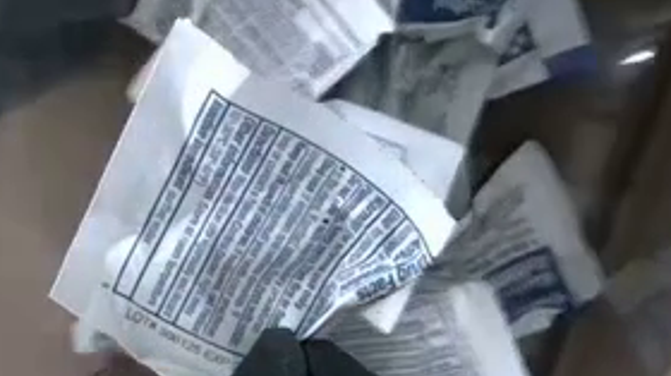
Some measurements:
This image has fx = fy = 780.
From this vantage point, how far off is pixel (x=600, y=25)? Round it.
Maybe 18cm.
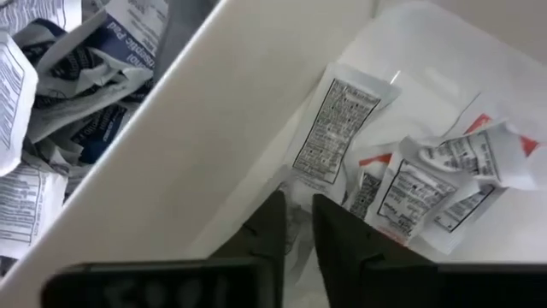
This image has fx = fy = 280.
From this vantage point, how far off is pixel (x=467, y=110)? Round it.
Maybe 11cm.
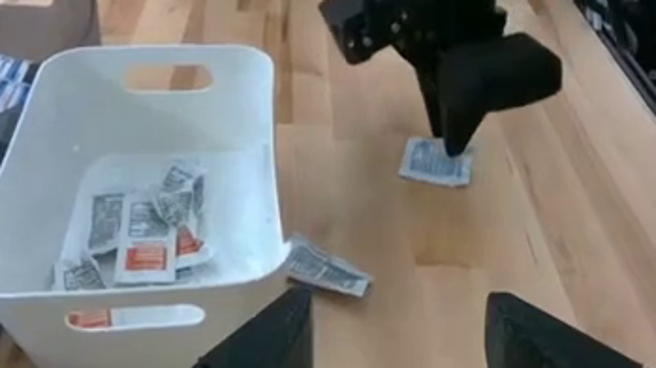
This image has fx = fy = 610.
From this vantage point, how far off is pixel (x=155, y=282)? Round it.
Maybe 34cm.
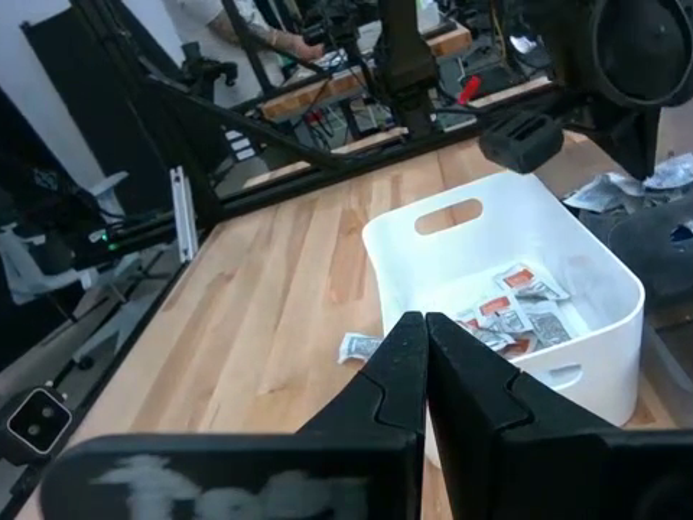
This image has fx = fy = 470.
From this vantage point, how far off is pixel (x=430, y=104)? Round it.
Maybe 69cm.
